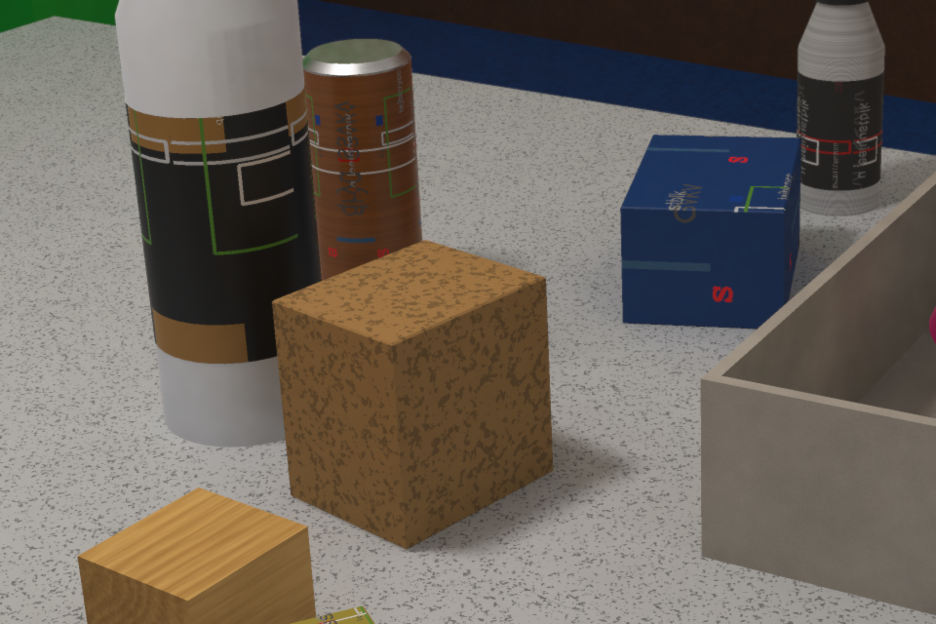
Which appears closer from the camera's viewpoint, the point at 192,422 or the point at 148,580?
the point at 148,580

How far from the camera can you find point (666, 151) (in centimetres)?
100.8

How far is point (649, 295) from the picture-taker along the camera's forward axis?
3.119 ft

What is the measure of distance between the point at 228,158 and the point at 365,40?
0.573 feet

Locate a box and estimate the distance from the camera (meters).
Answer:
[415, 389], 0.747 meters

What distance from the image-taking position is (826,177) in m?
1.075

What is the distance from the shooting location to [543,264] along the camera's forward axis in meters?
1.037

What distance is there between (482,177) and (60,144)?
0.960ft

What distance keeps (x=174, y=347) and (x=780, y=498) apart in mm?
279

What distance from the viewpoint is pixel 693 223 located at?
0.931 meters

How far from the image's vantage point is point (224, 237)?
81.9cm

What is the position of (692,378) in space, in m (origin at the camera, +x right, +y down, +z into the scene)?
(0.103, 0.031, 0.898)

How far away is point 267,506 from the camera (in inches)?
31.72

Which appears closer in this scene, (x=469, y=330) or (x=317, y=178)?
(x=469, y=330)

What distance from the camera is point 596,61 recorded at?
3.891m

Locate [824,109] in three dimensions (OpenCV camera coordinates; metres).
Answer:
(0.193, -0.109, 1.060)

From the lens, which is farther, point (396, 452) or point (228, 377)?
point (228, 377)

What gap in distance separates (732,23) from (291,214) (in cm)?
302.7
